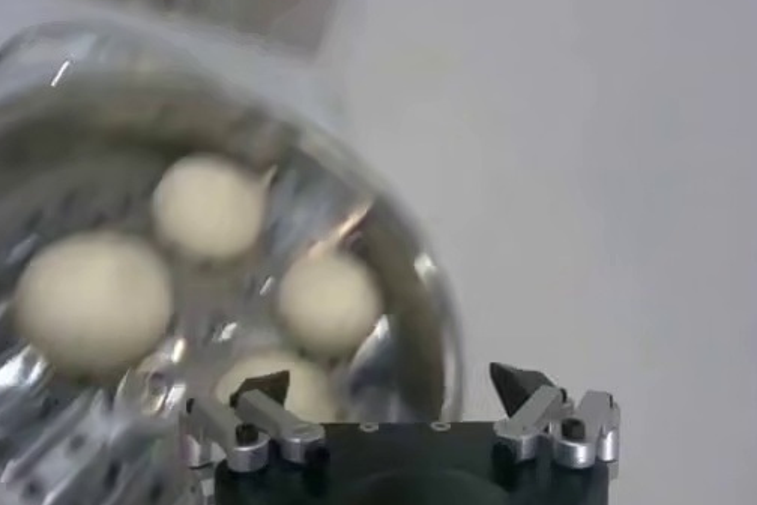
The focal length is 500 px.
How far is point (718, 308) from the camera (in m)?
0.40
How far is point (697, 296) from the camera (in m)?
0.42
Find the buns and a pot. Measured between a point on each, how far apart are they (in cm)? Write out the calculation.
Buns: at (93, 299), depth ~ 25.3 cm
Pot: at (171, 308), depth ~ 29.8 cm
Offset in the image plane ~ 2.4 cm
Depth offset = 29.8 - 25.3 = 4.5 cm
Straight-line distance = sqrt(offset in the image plane**2 + depth offset**2) = sqrt(2.4**2 + 4.5**2) = 5.1 cm
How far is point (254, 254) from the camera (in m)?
0.36
